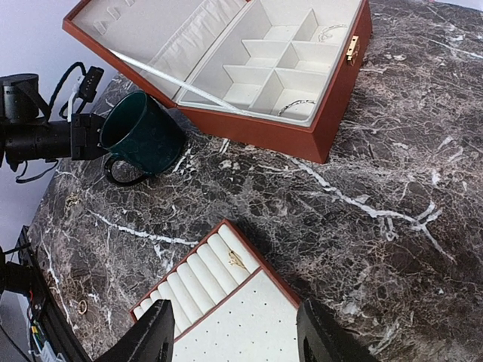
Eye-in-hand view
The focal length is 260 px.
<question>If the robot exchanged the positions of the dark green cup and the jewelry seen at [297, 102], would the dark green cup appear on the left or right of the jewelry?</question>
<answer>right</answer>
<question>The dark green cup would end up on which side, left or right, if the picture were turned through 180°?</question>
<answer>right</answer>
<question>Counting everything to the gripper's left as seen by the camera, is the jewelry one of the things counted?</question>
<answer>no</answer>
